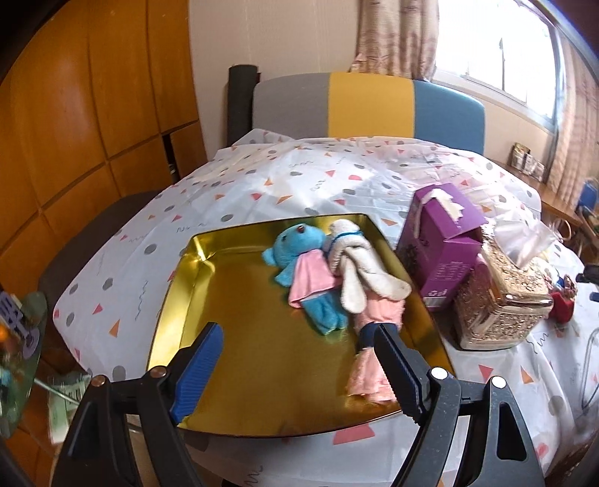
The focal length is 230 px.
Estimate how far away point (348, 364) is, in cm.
21.9
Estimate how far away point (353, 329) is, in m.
0.250
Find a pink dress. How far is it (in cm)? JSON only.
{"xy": [367, 381], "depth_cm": 17.0}
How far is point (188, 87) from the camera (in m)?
1.021
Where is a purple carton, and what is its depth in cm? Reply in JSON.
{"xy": [440, 244], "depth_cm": 19.6}
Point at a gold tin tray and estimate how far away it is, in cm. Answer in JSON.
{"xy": [279, 377], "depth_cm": 21.3}
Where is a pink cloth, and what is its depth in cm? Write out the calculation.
Location: (313, 278)
Edge pixels: (297, 259), (316, 294)
Apparent size = √((316 - 297)² + (294 - 259)²) = 40 px
True size ≈ 4.9 cm
Distance = focal length · true size / apparent size = 230 · 4.9 / 40 = 28.2 cm
